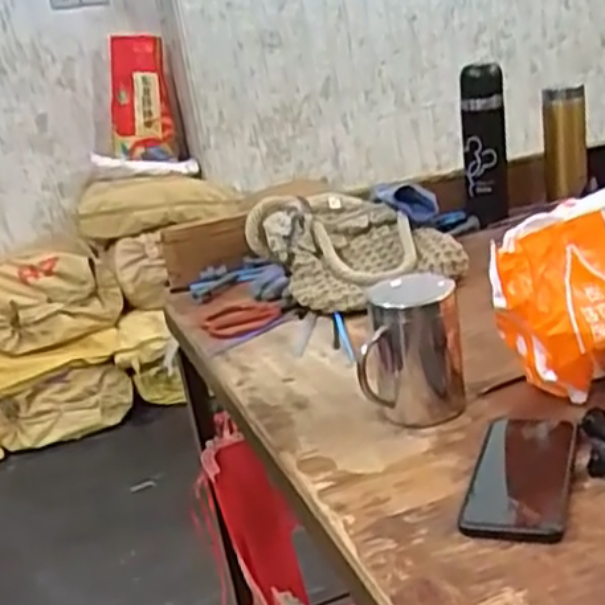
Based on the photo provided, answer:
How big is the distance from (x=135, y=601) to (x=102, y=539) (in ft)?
0.620

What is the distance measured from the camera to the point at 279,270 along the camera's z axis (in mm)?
1095

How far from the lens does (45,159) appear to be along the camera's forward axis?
8.874 feet

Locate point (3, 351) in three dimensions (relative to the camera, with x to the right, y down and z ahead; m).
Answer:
(-0.761, 0.128, 2.232)

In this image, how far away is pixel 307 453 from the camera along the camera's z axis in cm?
72.8

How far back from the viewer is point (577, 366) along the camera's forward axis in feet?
2.399

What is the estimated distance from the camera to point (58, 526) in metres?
1.961

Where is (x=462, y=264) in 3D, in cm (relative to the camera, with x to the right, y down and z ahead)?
(19.7, -4.7, 104.4)

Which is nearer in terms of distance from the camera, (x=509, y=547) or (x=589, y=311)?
(x=509, y=547)

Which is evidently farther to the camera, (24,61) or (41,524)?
(24,61)

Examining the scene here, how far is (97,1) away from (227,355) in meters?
1.842

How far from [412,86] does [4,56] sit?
119.3 cm

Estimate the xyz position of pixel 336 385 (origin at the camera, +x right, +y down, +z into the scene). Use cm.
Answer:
(3.4, 8.3, 84.2)

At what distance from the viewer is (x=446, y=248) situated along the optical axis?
3.443ft

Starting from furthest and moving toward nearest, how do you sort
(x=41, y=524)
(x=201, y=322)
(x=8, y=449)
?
(x=8, y=449), (x=41, y=524), (x=201, y=322)

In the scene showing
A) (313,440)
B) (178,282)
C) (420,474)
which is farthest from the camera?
(178,282)

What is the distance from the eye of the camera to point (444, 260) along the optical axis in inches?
40.96

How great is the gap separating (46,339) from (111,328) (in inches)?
6.49

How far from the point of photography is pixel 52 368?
89.96 inches

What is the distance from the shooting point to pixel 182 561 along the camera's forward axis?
1.787 metres

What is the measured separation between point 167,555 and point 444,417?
1.216 meters

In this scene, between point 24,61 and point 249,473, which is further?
point 24,61

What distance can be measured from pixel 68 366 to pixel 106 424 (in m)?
0.197
